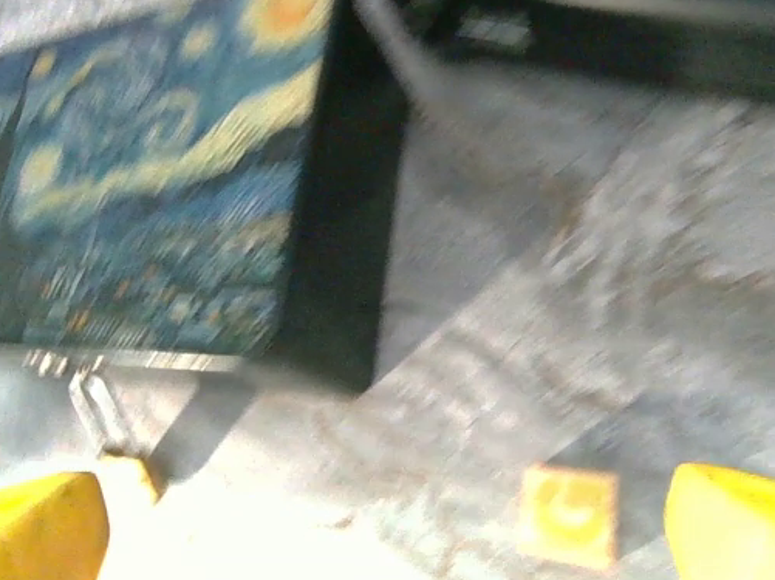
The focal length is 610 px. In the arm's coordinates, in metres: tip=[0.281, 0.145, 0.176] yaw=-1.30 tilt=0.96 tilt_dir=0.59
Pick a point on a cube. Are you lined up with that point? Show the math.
Cube: pixel (568, 512)
Going straight down, the gripper lands at: (558, 528)
Offset right in the picture ≈ 0.004 m
Offset up in the picture ≈ 0.005 m
Picture right, in the arm's axes = (cos(yaw), sin(yaw)) = (cos(-1.30), sin(-1.30)) = (0.267, -0.964)
Picture up, in the arm's axes = (-sin(yaw), cos(yaw)) = (0.964, 0.267)
Move = offset right · picture right + offset up · picture up = 0.004 · (0.267, -0.964) + 0.005 · (0.964, 0.267) = (0.006, -0.003) m
Goal = tip + move = (0.281, 0.145) + (0.006, -0.003) = (0.287, 0.142) m
Length of the move = √(0.006² + (-0.003)²) = 0.007 m
Lined up (within 0.02 m)? 0.007 < 0.02, so yes
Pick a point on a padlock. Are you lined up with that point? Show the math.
Padlock: pixel (118, 447)
Going straight down, the gripper lands at: (558, 528)
Offset right in the picture ≈ -0.229 m
Offset up in the picture ≈ 0.048 m
Picture right, in the arm's axes = (cos(yaw), sin(yaw)) = (cos(-1.30), sin(-1.30)) = (0.267, -0.964)
Picture up, in the arm's axes = (-sin(yaw), cos(yaw)) = (0.964, 0.267)
Move = offset right · picture right + offset up · picture up = -0.229 · (0.267, -0.964) + 0.048 · (0.964, 0.267) = (-0.015, 0.234) m
Goal = tip + move = (0.281, 0.145) + (-0.015, 0.234) = (0.266, 0.379) m
Length of the move = √((-0.015)² + 0.234²) = 0.234 m
Lined up (within 0.02 m)? 0.234 ≥ 0.02, so no
